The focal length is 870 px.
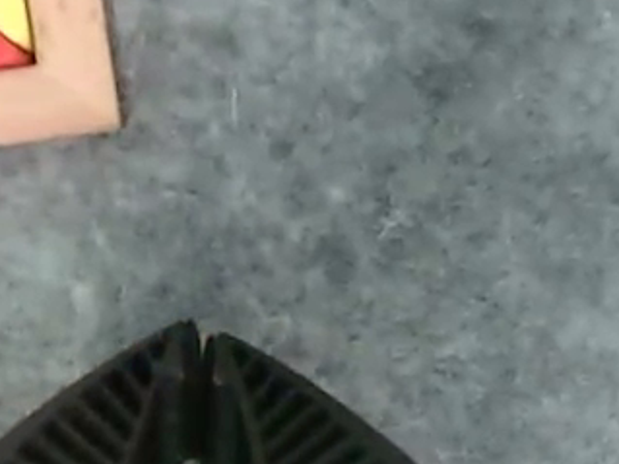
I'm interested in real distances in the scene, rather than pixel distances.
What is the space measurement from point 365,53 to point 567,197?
1.57 inches

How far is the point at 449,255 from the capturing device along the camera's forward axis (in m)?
0.139

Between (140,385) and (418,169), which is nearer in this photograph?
(140,385)

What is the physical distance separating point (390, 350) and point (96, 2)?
6.9 centimetres

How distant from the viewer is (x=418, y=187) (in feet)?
0.451

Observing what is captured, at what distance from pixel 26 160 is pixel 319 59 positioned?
4.6cm

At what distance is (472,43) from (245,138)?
39 millimetres

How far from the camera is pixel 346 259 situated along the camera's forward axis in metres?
0.136

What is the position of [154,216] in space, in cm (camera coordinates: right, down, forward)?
(-2.3, -0.2, 13.0)

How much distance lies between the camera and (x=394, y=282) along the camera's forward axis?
138 millimetres

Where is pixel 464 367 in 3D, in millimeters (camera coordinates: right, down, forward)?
(25, 22, 141)

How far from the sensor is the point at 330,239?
135mm

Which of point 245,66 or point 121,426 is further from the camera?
point 245,66

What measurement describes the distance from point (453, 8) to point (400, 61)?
0.038 feet

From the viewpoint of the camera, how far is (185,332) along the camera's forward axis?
12.5 centimetres

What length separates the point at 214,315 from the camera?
133 millimetres

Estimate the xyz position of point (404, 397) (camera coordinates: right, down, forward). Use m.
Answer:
(0.015, 0.026, 0.140)

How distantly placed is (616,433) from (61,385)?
0.089m

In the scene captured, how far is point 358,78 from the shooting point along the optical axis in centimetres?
13.4

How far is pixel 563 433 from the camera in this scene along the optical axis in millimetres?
145

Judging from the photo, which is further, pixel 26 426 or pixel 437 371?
pixel 437 371
